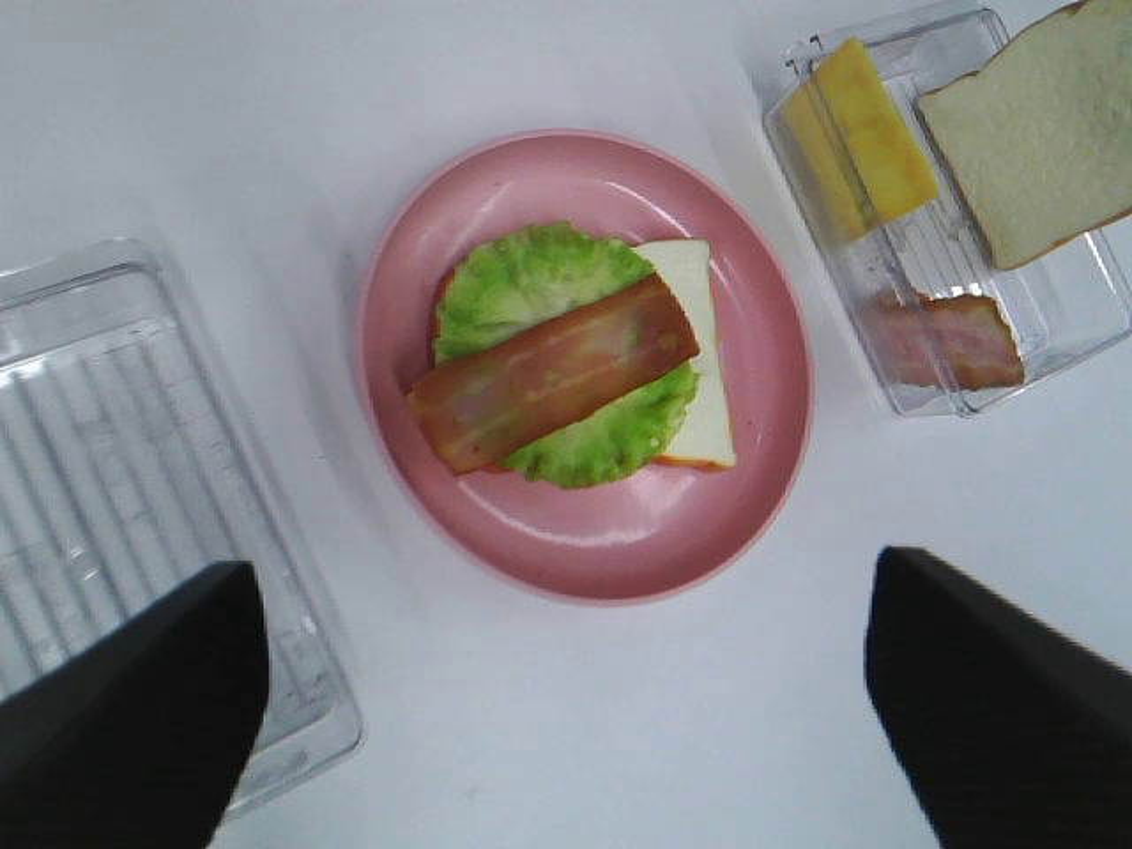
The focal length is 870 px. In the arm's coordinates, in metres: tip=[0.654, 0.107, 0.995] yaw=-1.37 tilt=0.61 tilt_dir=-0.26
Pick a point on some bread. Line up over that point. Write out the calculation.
Bread: pixel (1032, 131)
Going straight down, the gripper lands at: (362, 563)
Offset right in the picture ≈ 0.315 m
Offset up in the picture ≈ 0.218 m
Picture right, in the arm's axes = (cos(yaw), sin(yaw)) = (cos(-1.37), sin(-1.37)) = (0.199, -0.980)
Picture up, in the arm's axes = (-sin(yaw), cos(yaw)) = (0.980, 0.199)
Move = offset right * picture right + offset up * picture up = 0.315 * (0.199, -0.980) + 0.218 * (0.980, 0.199) = (0.276, -0.265) m
Goal = tip + move = (0.654, 0.107) + (0.276, -0.265) = (0.930, -0.158) m
Distance to move = sqrt(0.276^2 + (-0.265)^2) = 0.383 m
Lined up before the move (within 0.02 m)? 0.383 >= 0.02, so no
